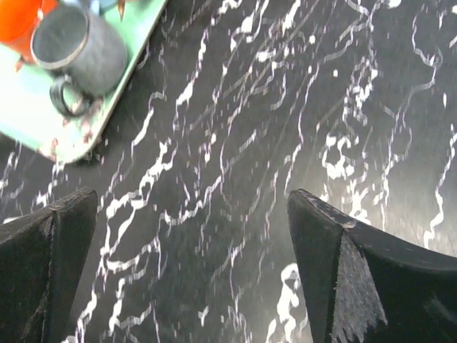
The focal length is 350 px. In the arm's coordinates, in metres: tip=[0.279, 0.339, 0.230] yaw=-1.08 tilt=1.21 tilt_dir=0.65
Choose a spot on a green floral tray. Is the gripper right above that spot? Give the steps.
Green floral tray: at (19, 112)
Spot straight below the gripper: (278, 233)
Offset right in the image ≈ -0.359 m
Offset up in the image ≈ 0.182 m
Image right, in the arm's axes = (cos(yaw), sin(yaw)) = (cos(-1.08), sin(-1.08)) = (0.471, -0.882)
Image up, in the arm's axes = (-sin(yaw), cos(yaw)) = (0.882, 0.471)
Move = offset right × image right + offset up × image up = -0.359 × (0.471, -0.882) + 0.182 × (0.882, 0.471) = (-0.009, 0.402) m
New position = tip + move = (0.279, 0.339) + (-0.009, 0.402) = (0.270, 0.741) m
Distance to move = √((-0.009)² + 0.402²) = 0.402 m
Lined up (within 0.02 m)? 0.402 ≥ 0.02, so no
